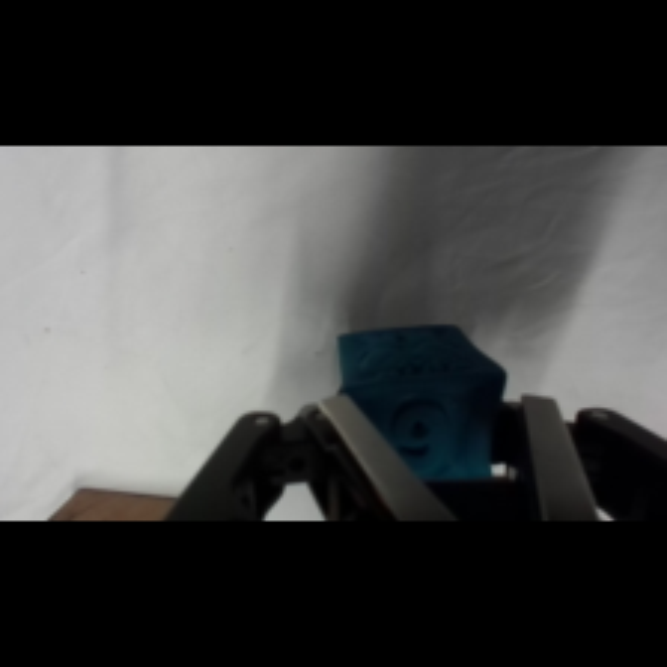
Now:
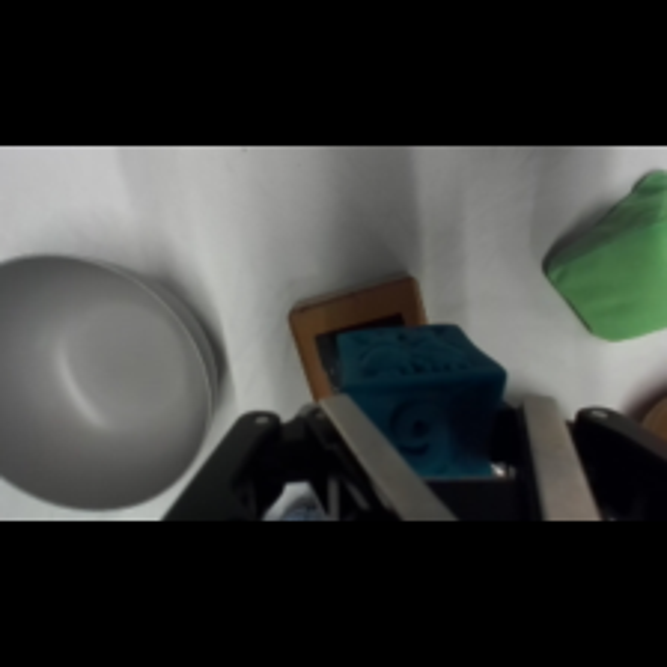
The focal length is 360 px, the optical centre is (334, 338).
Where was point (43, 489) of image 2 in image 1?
out of view
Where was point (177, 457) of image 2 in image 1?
out of view
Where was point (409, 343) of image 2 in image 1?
on the gripper
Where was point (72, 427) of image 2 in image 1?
out of view
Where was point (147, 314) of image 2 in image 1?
out of view
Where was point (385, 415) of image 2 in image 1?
moved
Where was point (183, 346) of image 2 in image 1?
out of view
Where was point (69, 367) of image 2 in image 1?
out of view
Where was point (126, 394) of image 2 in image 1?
out of view
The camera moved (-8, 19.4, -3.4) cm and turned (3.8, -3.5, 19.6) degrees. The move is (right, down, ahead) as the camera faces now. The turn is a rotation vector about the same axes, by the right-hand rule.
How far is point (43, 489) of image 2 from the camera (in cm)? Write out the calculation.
Match in image 1: out of view, so can't triangulate
Estimated depth ≈ 26.7 cm
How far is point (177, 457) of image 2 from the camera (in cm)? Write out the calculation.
Match in image 1: out of view, so can't triangulate
Estimated depth ≈ 27.2 cm
